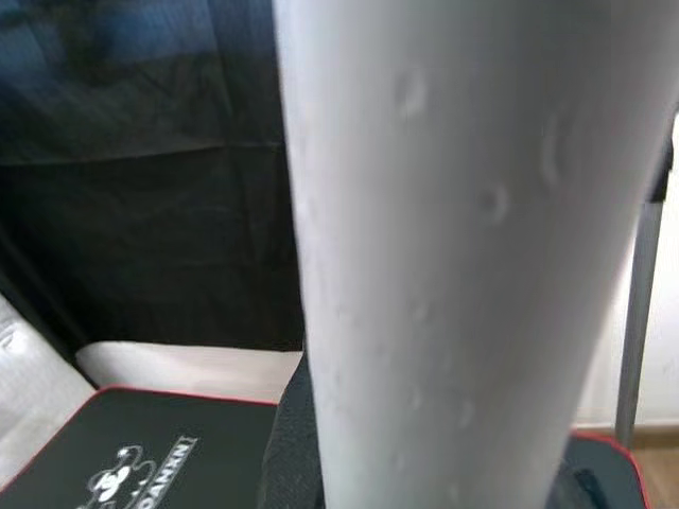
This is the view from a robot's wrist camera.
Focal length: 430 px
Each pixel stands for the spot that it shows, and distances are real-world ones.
How far is the spot at pixel x=593, y=66 away from the spot at pixel x=19, y=258? No need to be exact.
Answer:
93 centimetres
Depth reading at the white grip at x=466, y=255? No need to be exact.
Answer:
5 centimetres
How far apart are the spot at pixel x=119, y=110 and the white grip at x=466, y=255 in real space, point to point? No need to be exact.
Answer:
63 centimetres
Quick one: the spot at pixel x=312, y=337 nearer the lens than the spot at pixel x=119, y=110? Answer yes or no.
Answer:
yes
What's the depth to the spot at pixel x=474, y=445? No need to be exact.
Answer:
5 centimetres
Judge whether the spot at pixel x=144, y=444 lies more than 30 centimetres away from the camera. Answer yes or no.
Answer:
yes
